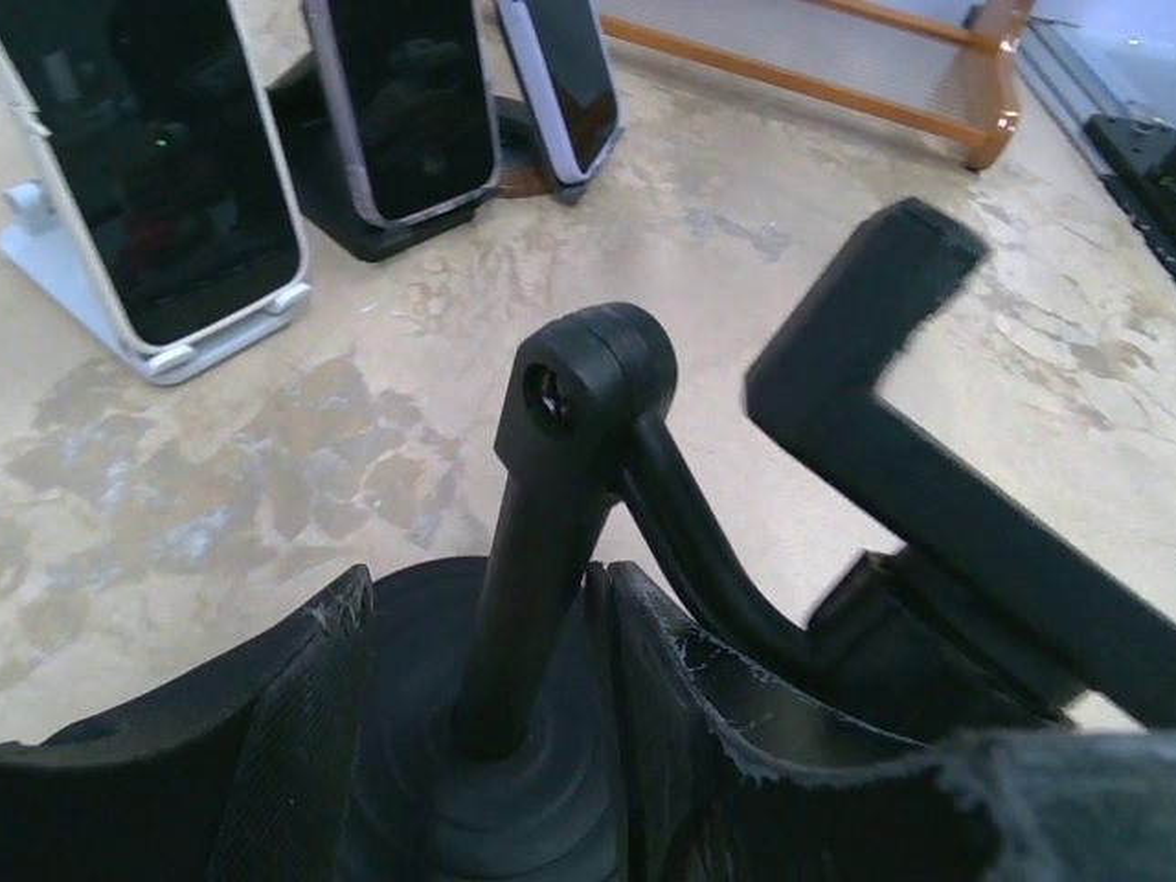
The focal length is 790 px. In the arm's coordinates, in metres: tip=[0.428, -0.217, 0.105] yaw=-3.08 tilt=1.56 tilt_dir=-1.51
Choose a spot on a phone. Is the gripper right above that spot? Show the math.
Phone: at (399, 56)
Where the gripper would land: (497, 584)
Gap right in the picture ≈ -0.046 m
Gap up in the picture ≈ 0.237 m
Picture right, in the arm's axes = (cos(yaw), sin(yaw)) = (cos(-3.08), sin(-3.08)) = (-0.998, -0.062)
Picture up, in the arm's axes = (-sin(yaw), cos(yaw)) = (0.062, -0.998)
Move = gap right × picture right + gap up × picture up = -0.046 × (-0.998, -0.062) + 0.237 × (0.062, -0.998) = (0.061, -0.234) m
Goal = tip + move = (0.428, -0.217) + (0.061, -0.234) = (0.489, -0.451) m
Length of the move = √(0.061² + (-0.234)²) = 0.242 m
Lined up (within 0.02 m)? 0.242 ≥ 0.02, so no
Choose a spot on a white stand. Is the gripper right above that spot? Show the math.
White stand: at (37, 247)
Where the gripper would land: (497, 584)
Gap right in the picture ≈ -0.181 m
Gap up in the picture ≈ 0.182 m
Picture right, in the arm's axes = (cos(yaw), sin(yaw)) = (cos(-3.08), sin(-3.08)) = (-0.998, -0.062)
Picture up, in the arm's axes = (-sin(yaw), cos(yaw)) = (0.062, -0.998)
Move = gap right × picture right + gap up × picture up = -0.181 × (-0.998, -0.062) + 0.182 × (0.062, -0.998) = (0.192, -0.170) m
Goal = tip + move = (0.428, -0.217) + (0.192, -0.170) = (0.620, -0.387) m
Length of the move = √(0.192² + (-0.170)²) = 0.256 m
Lined up (within 0.02 m)? 0.256 ≥ 0.02, so no
